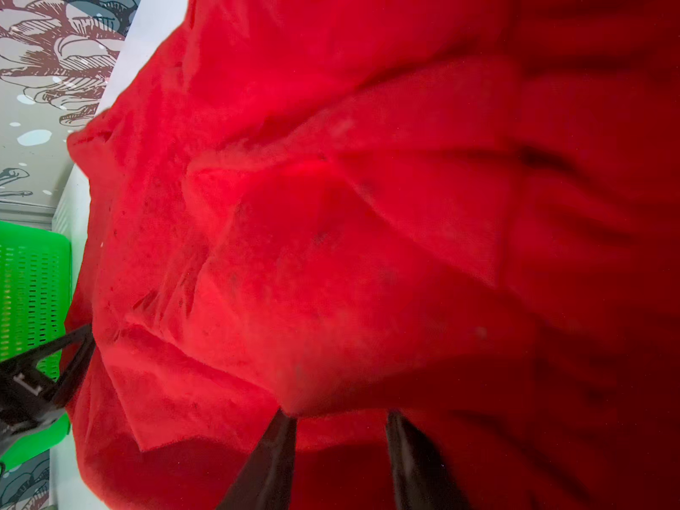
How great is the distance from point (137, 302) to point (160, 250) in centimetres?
3.6

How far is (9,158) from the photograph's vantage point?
0.517 meters

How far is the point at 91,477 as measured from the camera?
0.626 ft

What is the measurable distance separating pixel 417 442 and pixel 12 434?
1.269ft

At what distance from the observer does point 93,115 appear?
18.09 inches

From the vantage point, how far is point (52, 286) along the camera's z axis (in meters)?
0.451

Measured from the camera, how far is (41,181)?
1.915 feet

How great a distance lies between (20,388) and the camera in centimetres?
28.7

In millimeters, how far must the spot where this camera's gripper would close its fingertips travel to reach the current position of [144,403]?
140

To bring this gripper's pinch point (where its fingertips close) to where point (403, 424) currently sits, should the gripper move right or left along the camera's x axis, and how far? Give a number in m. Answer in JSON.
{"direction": "right", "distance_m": 0.017}

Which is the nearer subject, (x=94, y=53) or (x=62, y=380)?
(x=62, y=380)

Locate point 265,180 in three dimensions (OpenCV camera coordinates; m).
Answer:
(-0.027, -0.025, 0.104)

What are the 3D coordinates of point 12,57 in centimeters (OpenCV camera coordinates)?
(-41.9, -23.7, 36.6)

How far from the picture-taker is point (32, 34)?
1.135 feet

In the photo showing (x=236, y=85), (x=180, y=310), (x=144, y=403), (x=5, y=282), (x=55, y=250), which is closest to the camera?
(x=236, y=85)

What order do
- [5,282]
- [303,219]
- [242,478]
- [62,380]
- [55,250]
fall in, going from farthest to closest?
1. [55,250]
2. [5,282]
3. [62,380]
4. [303,219]
5. [242,478]

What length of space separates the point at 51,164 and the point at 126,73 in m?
0.390

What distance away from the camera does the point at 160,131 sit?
0.575 feet

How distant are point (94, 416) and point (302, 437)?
199 mm

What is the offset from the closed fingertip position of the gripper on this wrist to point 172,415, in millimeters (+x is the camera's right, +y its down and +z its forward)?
(-92, 33, 64)

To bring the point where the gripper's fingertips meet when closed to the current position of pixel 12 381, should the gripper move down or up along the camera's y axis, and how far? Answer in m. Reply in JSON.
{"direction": "down", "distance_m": 0.067}

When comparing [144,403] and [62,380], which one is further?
[62,380]

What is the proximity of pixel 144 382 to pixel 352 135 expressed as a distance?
0.182 metres

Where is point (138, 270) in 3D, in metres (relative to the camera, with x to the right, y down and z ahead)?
(-0.134, 0.009, 0.192)

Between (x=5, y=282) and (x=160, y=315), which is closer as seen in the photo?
(x=160, y=315)

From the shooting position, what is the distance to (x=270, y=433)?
7.7 cm
